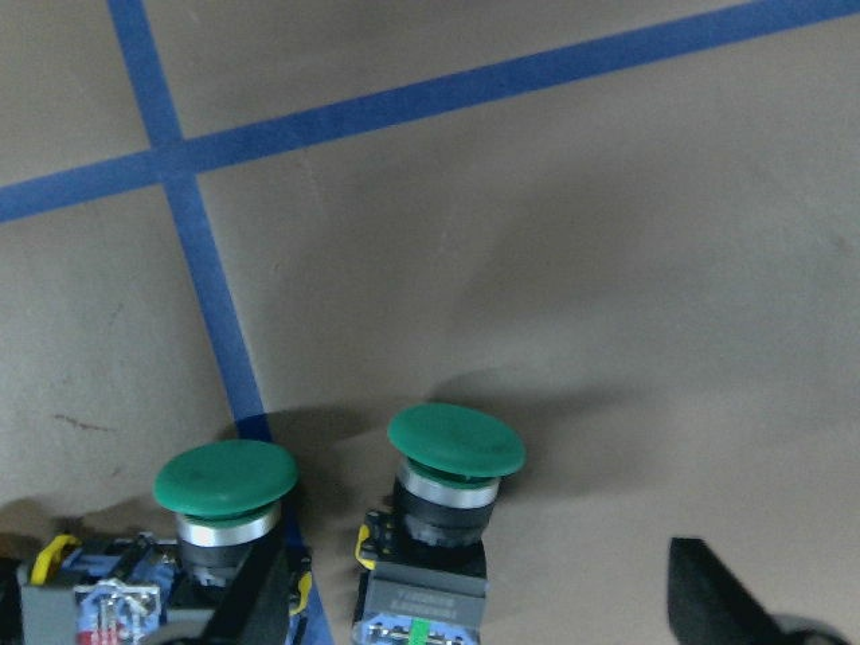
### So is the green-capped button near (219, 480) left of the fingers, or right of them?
left

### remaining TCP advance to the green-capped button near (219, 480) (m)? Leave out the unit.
0.007

